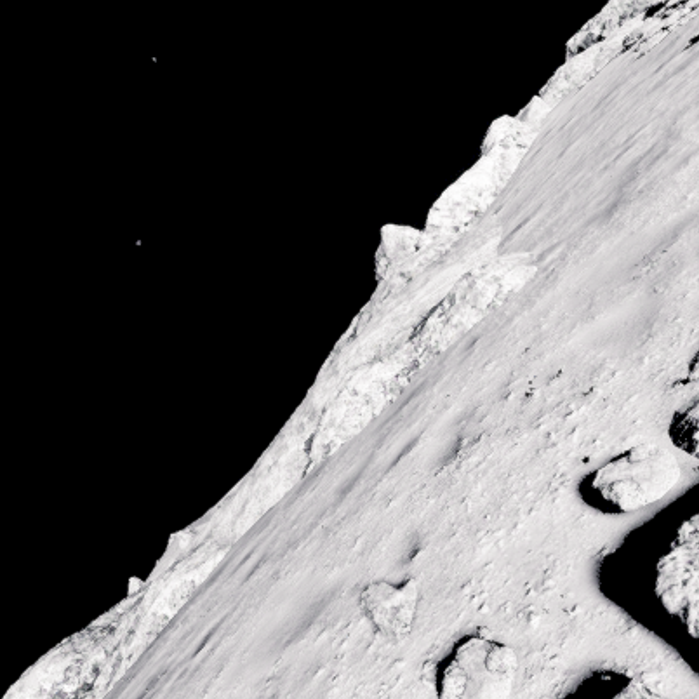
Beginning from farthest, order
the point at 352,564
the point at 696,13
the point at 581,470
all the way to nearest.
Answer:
1. the point at 696,13
2. the point at 352,564
3. the point at 581,470

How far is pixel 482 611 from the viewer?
386cm

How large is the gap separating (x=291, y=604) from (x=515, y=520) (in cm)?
294

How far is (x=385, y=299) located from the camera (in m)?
18.1

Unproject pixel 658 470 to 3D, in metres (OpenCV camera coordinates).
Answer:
(1.97, 0.79, 3.59)

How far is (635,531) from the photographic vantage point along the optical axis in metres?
3.56

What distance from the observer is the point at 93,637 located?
44.3ft

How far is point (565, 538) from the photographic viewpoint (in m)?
3.90

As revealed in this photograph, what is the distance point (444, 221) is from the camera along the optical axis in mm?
20988

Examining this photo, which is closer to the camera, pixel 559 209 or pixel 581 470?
pixel 581 470

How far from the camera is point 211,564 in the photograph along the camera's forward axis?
11.5 m

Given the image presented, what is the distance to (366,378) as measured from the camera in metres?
10.7

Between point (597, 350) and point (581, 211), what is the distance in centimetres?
532

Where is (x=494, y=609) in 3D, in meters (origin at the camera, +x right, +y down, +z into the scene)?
(1.01, 1.82, 3.80)

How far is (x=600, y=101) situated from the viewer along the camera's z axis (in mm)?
18955

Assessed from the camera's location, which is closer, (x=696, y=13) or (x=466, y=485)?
(x=466, y=485)

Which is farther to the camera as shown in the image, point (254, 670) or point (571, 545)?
point (254, 670)

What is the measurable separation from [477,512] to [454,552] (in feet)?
1.42

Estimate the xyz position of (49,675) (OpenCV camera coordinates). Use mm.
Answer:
(-7046, 7672, 12355)

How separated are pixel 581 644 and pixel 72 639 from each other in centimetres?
1484

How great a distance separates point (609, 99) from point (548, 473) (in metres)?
17.1

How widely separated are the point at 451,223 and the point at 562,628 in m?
18.8

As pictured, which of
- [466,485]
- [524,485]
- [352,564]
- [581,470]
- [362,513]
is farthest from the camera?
[362,513]
